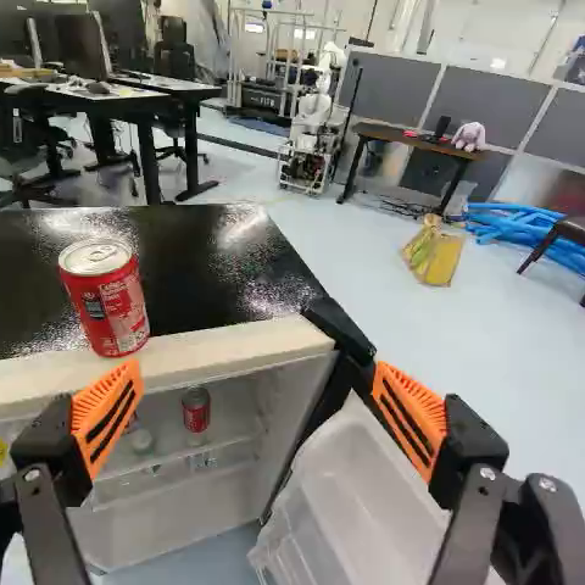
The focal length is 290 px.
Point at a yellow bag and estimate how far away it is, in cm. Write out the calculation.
Pixel: (432, 255)
Opposite edges: (413, 238), (456, 267)
Size in the image = √((456 - 413)² + (267 - 238)²) = 52 px
Actual size ≈ 37.1 cm
Distance = focal length × actual size / size in the image = 290 × 37.1 / 52 = 206.9 cm
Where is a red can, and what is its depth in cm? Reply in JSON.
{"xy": [98, 268], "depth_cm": 23.4}
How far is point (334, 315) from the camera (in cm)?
35.7
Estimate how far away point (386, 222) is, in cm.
268.3
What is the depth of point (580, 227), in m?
1.905
